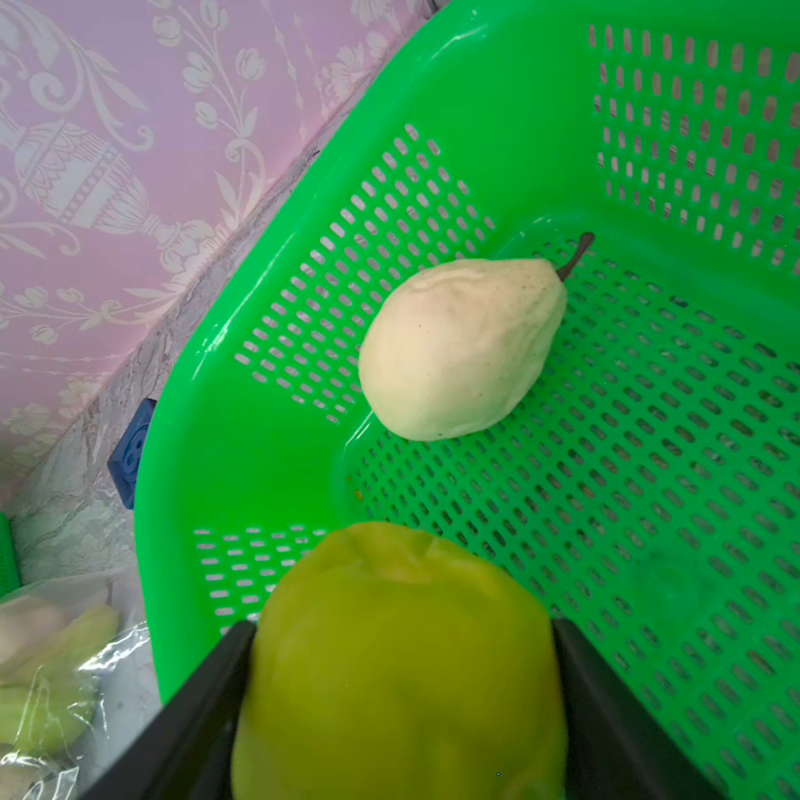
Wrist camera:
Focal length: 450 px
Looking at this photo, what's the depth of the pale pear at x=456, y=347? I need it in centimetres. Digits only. 16.3
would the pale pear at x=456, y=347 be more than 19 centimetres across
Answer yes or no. No.
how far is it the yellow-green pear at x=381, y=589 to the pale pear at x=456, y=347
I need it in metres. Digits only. 0.099
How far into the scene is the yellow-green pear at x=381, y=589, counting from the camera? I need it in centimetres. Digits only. 8.0
